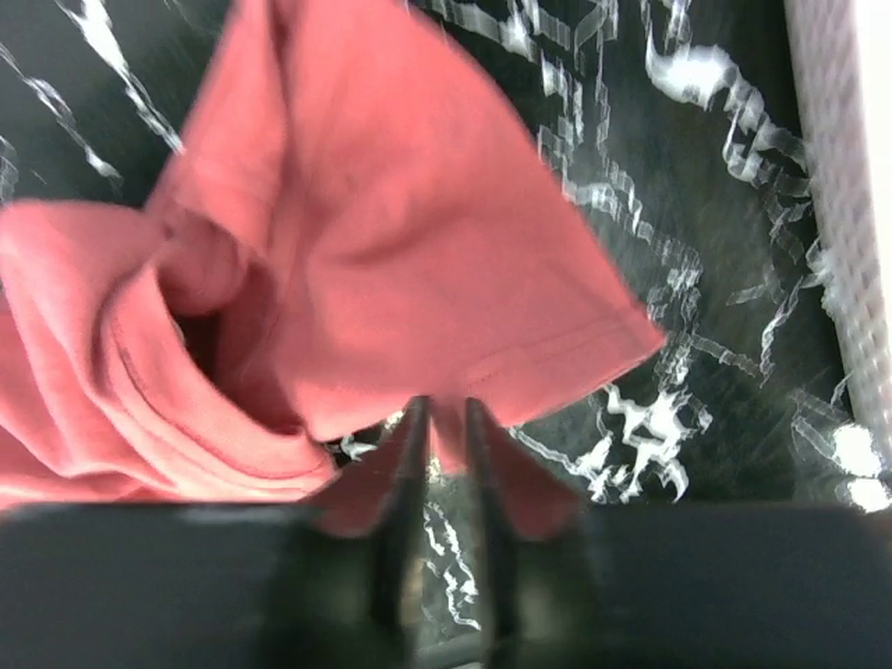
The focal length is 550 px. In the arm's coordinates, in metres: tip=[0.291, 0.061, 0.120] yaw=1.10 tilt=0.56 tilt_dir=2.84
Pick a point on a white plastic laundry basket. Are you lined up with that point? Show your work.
White plastic laundry basket: at (841, 41)
Where the gripper would land: (463, 341)
Gap right in the picture: about 0.109 m
Gap up in the picture: about 0.097 m
Picture right, in the arm's axes = (cos(yaw), sin(yaw)) = (cos(1.10), sin(1.10)) = (0.454, 0.891)
Picture up, in the arm's axes = (-sin(yaw), cos(yaw)) = (-0.891, 0.454)
Move = gap right * picture right + gap up * picture up = 0.109 * (0.454, 0.891) + 0.097 * (-0.891, 0.454) = (-0.037, 0.141) m
Goal = tip + move = (0.291, 0.061) + (-0.037, 0.141) = (0.254, 0.202) m
Length of the move = sqrt((-0.037)^2 + 0.141^2) = 0.146 m
Lined up (within 0.02 m)? 0.146 >= 0.02, so no
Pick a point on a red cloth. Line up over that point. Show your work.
Red cloth: at (360, 208)
Where the gripper would land: (463, 341)
Gap right in the picture: about -0.041 m
Gap up in the picture: about 0.048 m
Picture right, in the arm's axes = (cos(yaw), sin(yaw)) = (cos(1.10), sin(1.10)) = (0.454, 0.891)
Picture up, in the arm's axes = (-sin(yaw), cos(yaw)) = (-0.891, 0.454)
Move = gap right * picture right + gap up * picture up = -0.041 * (0.454, 0.891) + 0.048 * (-0.891, 0.454) = (-0.061, -0.015) m
Goal = tip + move = (0.291, 0.061) + (-0.061, -0.015) = (0.230, 0.046) m
Length of the move = sqrt((-0.061)^2 + (-0.015)^2) = 0.063 m
Lined up before the move (within 0.02 m)? 0.063 >= 0.02, so no
